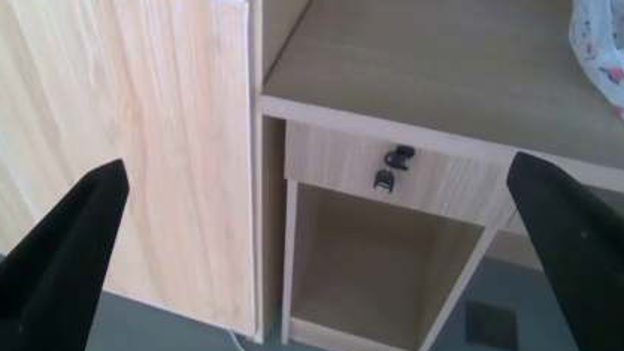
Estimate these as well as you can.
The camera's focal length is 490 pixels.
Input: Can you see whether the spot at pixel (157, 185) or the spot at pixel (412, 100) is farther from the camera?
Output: The spot at pixel (157, 185)
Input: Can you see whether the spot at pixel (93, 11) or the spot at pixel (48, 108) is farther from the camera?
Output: The spot at pixel (48, 108)
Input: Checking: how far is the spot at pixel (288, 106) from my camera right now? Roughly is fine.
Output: 0.56 m
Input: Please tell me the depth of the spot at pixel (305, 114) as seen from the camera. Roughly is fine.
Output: 0.56 m
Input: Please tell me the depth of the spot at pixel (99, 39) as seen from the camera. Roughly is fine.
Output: 0.56 m
